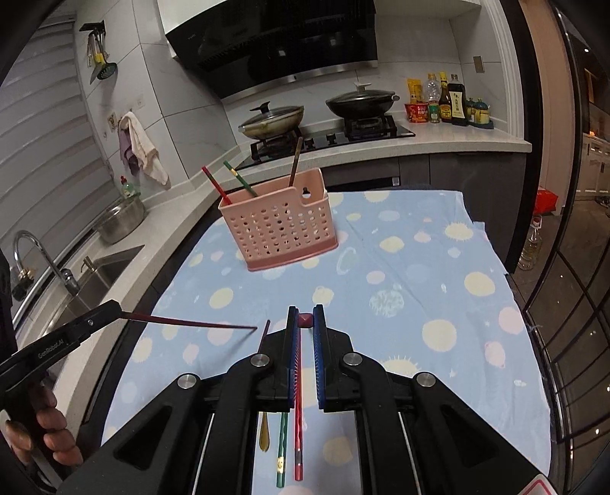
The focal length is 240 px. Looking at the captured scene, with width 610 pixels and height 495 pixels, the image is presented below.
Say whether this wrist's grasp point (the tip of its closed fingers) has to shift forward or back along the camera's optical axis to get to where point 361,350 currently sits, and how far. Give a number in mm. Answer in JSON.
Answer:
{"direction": "forward", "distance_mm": 148}

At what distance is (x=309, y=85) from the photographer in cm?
105.6

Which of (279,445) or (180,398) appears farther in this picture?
(279,445)

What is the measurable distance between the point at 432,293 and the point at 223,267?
0.411m

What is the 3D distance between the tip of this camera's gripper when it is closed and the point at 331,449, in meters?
0.181

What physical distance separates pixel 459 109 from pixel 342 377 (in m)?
1.241

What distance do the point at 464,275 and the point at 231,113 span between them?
1.433 meters

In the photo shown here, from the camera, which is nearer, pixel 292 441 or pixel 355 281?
pixel 292 441

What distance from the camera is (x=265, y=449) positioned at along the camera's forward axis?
19.7 centimetres

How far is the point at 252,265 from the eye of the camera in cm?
45.7

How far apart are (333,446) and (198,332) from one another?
0.287 m

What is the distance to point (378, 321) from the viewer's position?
30.4cm

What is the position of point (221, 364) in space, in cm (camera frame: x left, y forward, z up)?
(12.5, 30.6, -15.9)

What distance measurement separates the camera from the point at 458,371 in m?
0.212

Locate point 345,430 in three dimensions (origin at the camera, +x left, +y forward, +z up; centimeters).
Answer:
(-4.2, 20.3, -18.9)

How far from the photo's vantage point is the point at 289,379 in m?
0.069

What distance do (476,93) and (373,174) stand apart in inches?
35.47

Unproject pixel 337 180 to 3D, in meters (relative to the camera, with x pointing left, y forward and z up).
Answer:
(-0.113, 0.826, 0.275)

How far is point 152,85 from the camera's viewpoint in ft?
1.962

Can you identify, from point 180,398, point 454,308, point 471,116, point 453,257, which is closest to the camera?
point 180,398

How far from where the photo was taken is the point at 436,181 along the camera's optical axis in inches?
30.26

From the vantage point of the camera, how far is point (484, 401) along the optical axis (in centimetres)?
17.0

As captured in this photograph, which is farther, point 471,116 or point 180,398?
point 471,116

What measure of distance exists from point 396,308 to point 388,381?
273 mm

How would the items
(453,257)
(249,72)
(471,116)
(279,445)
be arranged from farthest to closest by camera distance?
(249,72) > (471,116) > (453,257) > (279,445)

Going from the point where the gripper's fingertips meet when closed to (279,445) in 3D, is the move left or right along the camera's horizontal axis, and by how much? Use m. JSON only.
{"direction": "left", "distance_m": 0.031}

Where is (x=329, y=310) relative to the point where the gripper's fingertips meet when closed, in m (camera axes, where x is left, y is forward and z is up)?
(-0.032, 0.213, -0.044)
